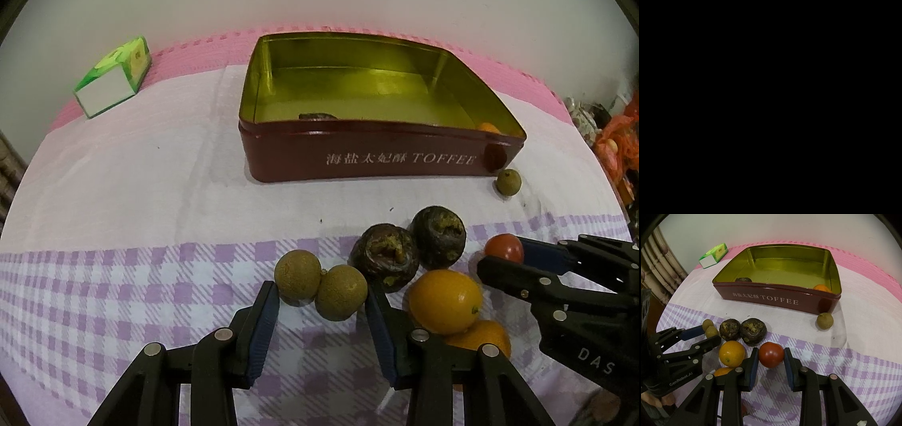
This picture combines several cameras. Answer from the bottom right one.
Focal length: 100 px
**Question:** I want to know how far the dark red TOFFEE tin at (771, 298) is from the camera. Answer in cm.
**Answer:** 15.6 centimeters

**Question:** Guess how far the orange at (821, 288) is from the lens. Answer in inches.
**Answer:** 5.2 inches

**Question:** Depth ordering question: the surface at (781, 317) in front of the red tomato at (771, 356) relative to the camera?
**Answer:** no

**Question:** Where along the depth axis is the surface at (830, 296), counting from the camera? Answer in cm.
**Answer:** 11.0 centimeters

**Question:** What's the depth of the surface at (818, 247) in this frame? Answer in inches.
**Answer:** 6.8 inches

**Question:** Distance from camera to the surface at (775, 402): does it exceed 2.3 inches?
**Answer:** yes

